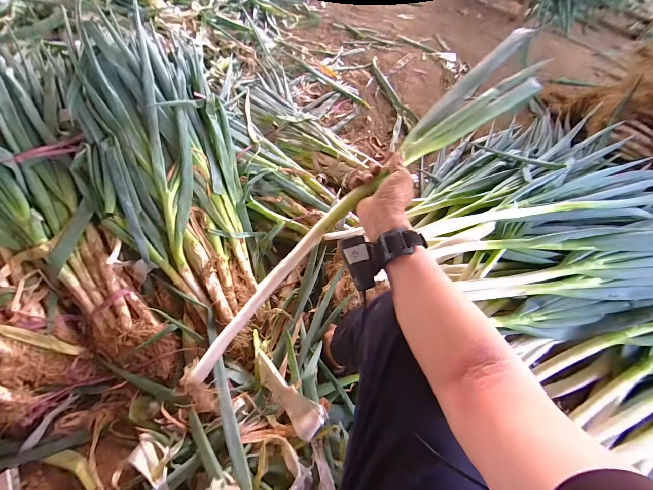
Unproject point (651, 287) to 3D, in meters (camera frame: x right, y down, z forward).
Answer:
(0.821, 0.107, 0.732)

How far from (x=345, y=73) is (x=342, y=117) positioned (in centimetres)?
32.7

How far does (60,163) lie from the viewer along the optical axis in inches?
27.66

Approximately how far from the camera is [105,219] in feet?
2.280

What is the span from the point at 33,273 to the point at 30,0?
114.2cm

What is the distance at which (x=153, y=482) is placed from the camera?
549 millimetres

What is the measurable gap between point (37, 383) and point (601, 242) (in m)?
1.353

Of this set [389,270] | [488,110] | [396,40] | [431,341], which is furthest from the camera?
[396,40]

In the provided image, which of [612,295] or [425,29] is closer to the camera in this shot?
[612,295]

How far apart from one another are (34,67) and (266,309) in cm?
96.3

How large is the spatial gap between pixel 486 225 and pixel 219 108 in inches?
32.53

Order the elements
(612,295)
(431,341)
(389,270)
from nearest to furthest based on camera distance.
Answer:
(431,341) → (389,270) → (612,295)

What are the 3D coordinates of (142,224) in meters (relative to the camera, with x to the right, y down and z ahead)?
(-0.453, -0.051, 0.712)

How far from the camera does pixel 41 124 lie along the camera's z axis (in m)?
0.721

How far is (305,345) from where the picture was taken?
67.3cm

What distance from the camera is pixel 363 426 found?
348 millimetres

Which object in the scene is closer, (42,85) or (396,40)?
(42,85)

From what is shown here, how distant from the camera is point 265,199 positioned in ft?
2.941

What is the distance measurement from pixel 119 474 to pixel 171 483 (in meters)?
0.168

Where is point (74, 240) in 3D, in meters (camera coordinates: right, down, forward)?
(-0.597, -0.010, 0.685)

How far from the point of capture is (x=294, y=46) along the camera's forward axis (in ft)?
4.920

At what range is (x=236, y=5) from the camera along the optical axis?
1.485 meters

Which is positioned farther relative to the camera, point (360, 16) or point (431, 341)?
point (360, 16)
